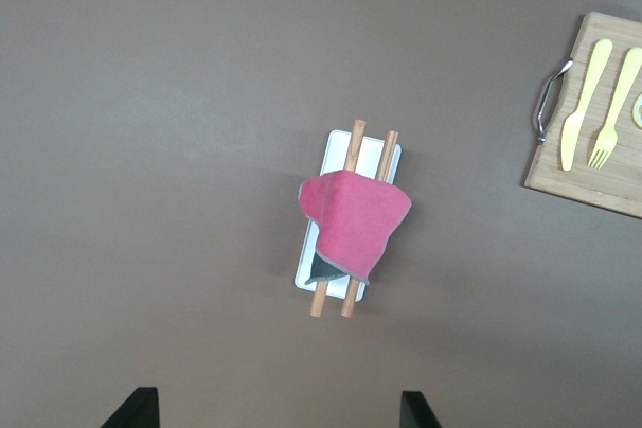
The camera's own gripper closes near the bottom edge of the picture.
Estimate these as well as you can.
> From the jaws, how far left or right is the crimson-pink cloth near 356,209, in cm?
right by 6.9 cm
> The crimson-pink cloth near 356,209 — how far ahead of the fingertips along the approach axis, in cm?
33.5 cm
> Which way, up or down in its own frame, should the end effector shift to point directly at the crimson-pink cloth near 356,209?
up
